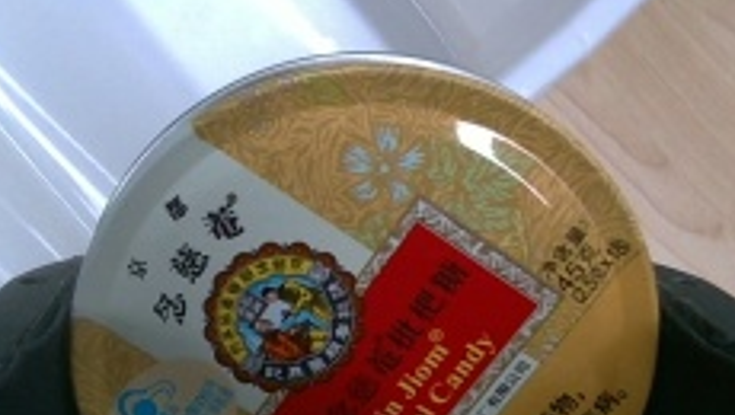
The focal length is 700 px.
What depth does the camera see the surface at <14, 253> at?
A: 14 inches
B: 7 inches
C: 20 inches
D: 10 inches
D
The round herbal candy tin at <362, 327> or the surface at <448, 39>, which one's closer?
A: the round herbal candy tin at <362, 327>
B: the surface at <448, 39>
A
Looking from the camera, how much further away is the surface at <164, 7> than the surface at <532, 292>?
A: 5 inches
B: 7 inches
B
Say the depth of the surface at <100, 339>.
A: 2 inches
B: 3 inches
B
